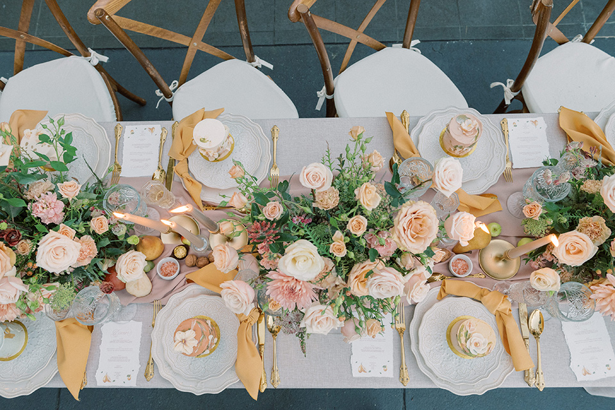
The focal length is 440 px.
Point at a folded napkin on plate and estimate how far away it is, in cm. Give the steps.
Position in the image: (243, 334)
Endpoints: (209, 264), (257, 396)
Apparent size = sqrt((257 - 209)**2 + (396 - 264)**2) = 140 px
Real size ~ 34.2 cm
Depth = focal length * real size / apparent size = 440 * 34.2 / 140 = 107.5 cm
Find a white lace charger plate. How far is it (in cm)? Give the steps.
Position in the image: (166, 366)
Endpoints: (167, 302), (202, 393)
Apparent size = sqrt((202 - 167)**2 + (393 - 302)**2) = 97 px
Real size ~ 23.9 cm
Depth = focal length * real size / apparent size = 440 * 23.9 / 97 = 108.4 cm
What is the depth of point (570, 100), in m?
1.481
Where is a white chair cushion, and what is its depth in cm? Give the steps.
Position in the image: (394, 86)
Endpoints: (335, 87), (454, 84)
Apparent size = sqrt((454 - 335)**2 + (87 - 84)**2) = 119 px
Real size ~ 41.4 cm
Depth = focal length * real size / apparent size = 440 * 41.4 / 119 = 153.1 cm
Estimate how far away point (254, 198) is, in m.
0.903
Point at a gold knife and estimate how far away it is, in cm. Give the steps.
Position in the image: (526, 339)
Endpoints: (522, 302), (530, 386)
Apparent size = sqrt((530 - 522)**2 + (386 - 302)**2) = 84 px
Real size ~ 21.1 cm
Depth = focal length * real size / apparent size = 440 * 21.1 / 84 = 110.5 cm
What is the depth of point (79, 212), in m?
1.026
